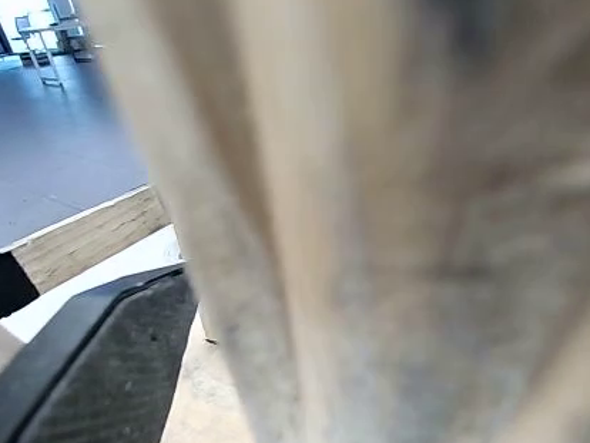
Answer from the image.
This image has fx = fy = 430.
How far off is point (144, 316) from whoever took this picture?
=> Roughly 0.076 m.
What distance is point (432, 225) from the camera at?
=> I'd estimate 0.060 m.
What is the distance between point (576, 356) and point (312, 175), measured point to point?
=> About 0.044 m apart.
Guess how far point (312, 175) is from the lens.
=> Point (312, 175) sits about 0.066 m away.
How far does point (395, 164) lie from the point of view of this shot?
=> Somewhere near 0.058 m.
